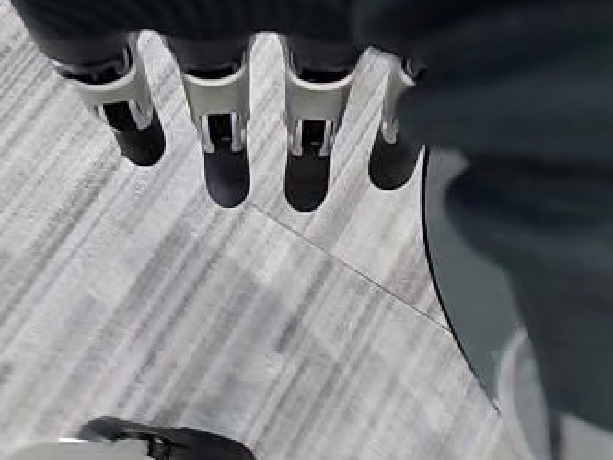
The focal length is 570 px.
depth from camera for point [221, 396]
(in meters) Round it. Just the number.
0.57
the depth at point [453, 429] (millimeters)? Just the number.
624
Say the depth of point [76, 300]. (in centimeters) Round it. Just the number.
57
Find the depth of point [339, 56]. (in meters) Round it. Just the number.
0.13
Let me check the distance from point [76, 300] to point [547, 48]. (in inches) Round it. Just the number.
23
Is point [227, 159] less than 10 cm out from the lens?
Nope
